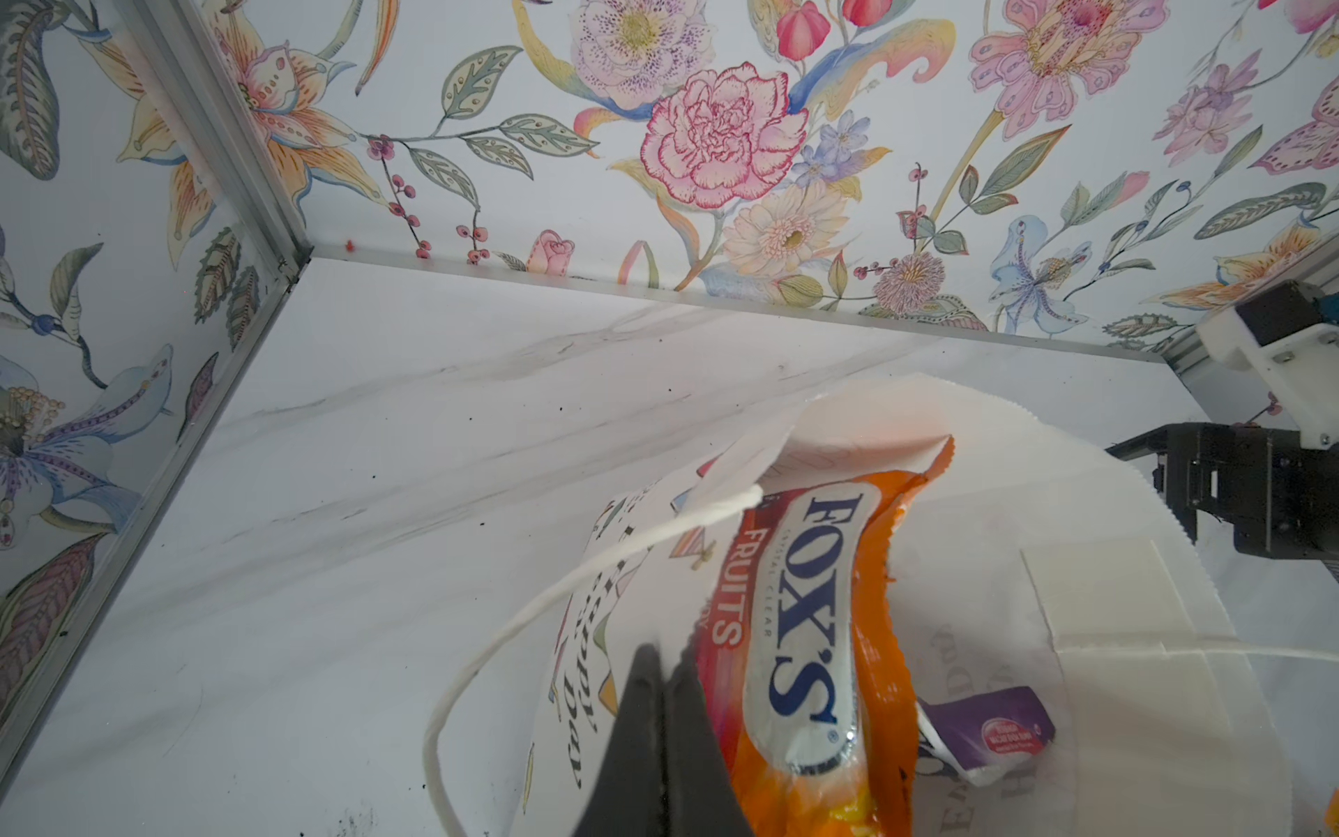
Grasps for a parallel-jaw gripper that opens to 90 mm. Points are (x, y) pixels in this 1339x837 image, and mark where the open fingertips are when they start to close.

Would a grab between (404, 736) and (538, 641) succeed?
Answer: Yes

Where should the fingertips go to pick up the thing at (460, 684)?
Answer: [[448, 658], [481, 699]]

